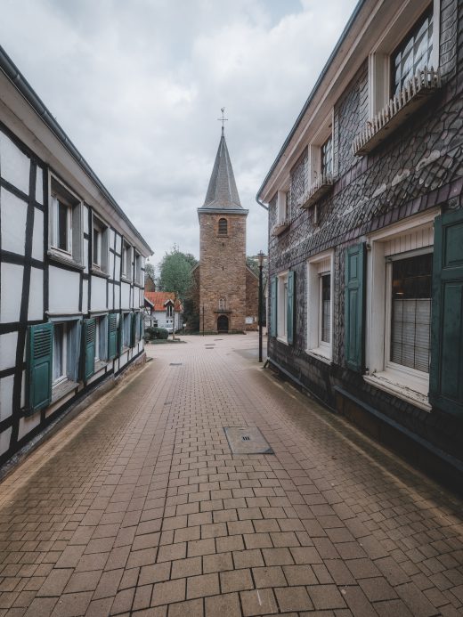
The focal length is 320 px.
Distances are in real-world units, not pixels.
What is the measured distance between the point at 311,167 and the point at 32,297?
610 centimetres

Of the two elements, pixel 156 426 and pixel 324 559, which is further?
pixel 156 426

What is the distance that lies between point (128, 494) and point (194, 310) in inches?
1161

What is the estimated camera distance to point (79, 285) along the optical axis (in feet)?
20.0

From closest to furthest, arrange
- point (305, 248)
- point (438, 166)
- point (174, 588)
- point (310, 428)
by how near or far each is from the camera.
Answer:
1. point (174, 588)
2. point (438, 166)
3. point (310, 428)
4. point (305, 248)

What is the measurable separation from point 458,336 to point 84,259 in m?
6.09

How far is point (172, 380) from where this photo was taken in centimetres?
936

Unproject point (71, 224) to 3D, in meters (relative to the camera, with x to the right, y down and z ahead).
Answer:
(-3.06, -1.60, 6.08)

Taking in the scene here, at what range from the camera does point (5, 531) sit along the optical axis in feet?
9.30

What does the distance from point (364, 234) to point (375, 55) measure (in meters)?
2.48

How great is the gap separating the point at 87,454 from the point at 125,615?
8.98 feet

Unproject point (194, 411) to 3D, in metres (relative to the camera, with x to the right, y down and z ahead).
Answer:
(-0.72, 2.01, 6.18)

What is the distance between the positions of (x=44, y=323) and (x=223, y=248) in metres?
27.6

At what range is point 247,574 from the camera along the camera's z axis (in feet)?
7.41

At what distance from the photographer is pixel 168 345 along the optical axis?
21.5 m

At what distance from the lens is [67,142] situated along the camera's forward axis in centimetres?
475

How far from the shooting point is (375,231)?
4578 millimetres

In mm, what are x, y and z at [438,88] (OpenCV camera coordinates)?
(2155, -2289, 3307)

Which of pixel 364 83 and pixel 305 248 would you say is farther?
pixel 305 248

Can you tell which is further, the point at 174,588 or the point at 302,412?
the point at 302,412

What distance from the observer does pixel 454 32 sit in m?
3.17

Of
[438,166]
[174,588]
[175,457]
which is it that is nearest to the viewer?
[174,588]

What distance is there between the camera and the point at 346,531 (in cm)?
274
